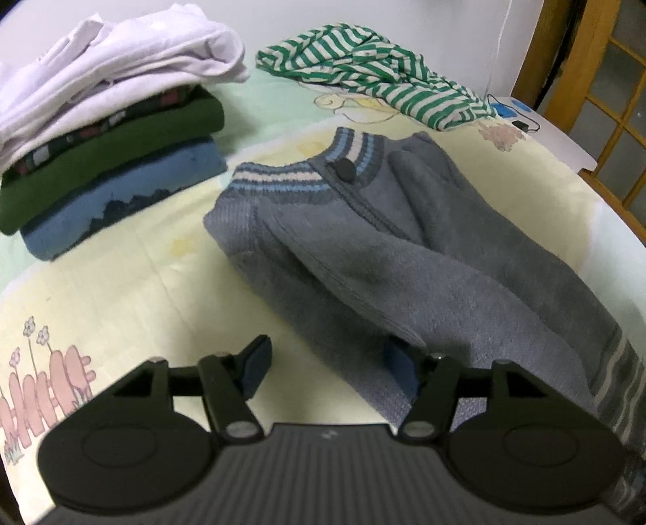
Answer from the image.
**For the surface at (229,315) and the surface at (479,135), which is farther from the camera?
[A] the surface at (479,135) [B] the surface at (229,315)**
A

**Would you say the pale printed sheet at (120,291) is behind the crumpled green-and-white striped garment at (375,60), depth-wise, from the camera's view?
[A] Yes [B] No**
B

**What distance separates the grey knit sweater at (363,250) from the camera?
[A] 171 millimeters [B] 344 millimeters**
A

